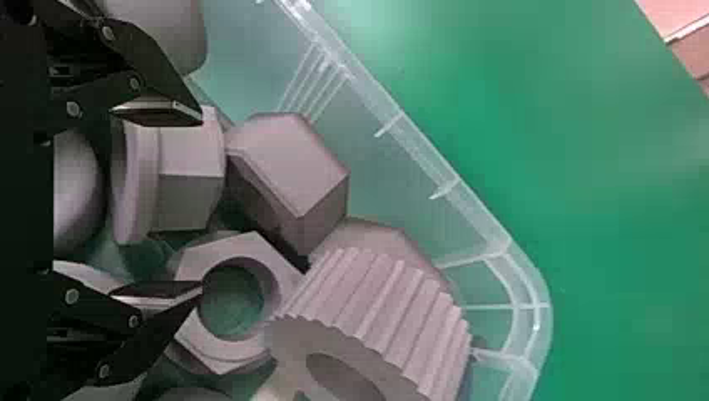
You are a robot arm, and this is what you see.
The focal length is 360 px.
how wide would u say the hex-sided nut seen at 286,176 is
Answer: Around 90 mm, I'd say.
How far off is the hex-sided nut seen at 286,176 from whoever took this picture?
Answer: Somewhere near 211 mm.
